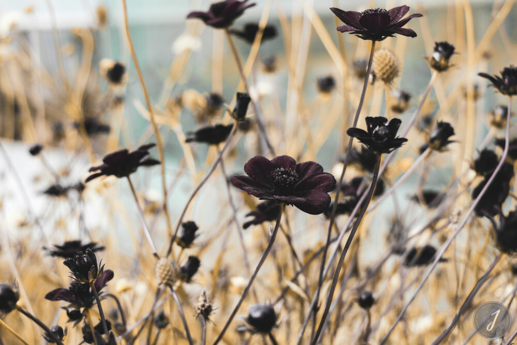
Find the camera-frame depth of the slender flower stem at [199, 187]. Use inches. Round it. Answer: It's roughly 10 in from the lens.
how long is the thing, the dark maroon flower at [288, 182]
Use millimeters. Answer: Somewhere around 39 mm.
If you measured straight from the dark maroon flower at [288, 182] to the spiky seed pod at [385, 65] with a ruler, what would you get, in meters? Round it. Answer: About 0.09 m apart.
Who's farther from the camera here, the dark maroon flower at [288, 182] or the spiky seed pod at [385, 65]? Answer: The spiky seed pod is more distant.
